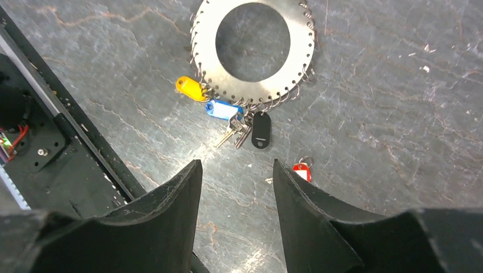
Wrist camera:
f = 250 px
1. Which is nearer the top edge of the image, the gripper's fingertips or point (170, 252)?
The gripper's fingertips.
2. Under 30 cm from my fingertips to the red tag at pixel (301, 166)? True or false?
True.
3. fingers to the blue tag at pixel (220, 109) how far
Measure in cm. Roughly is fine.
17 cm.
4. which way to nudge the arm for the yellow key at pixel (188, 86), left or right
Left.
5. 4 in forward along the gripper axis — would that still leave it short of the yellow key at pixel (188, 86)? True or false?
True.
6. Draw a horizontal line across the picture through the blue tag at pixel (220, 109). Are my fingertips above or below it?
Below.
